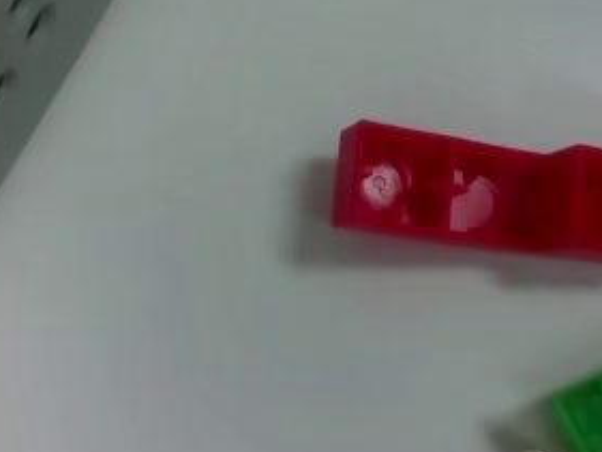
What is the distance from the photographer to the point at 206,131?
0.678 ft

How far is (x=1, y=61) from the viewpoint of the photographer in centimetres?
16.8

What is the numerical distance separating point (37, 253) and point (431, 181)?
0.062 meters

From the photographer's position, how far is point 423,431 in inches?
7.89

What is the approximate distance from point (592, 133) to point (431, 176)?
0.090 feet

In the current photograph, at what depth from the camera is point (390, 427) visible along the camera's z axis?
0.658 feet

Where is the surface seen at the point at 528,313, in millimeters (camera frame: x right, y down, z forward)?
(35, 14, 203)

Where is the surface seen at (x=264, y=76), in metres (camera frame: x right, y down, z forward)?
(-0.006, -0.024, 0.208)

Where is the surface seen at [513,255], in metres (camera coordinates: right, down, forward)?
(0.033, 0.005, 0.204)

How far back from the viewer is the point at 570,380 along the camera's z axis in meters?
0.202

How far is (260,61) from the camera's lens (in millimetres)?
208

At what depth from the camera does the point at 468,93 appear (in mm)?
208

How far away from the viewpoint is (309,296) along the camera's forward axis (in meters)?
0.203

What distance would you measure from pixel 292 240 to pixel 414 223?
0.064 ft

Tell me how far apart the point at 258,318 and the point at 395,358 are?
0.022 meters

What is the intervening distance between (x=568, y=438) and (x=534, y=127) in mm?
48

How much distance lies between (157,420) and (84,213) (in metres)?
0.034

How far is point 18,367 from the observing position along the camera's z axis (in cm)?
20.1
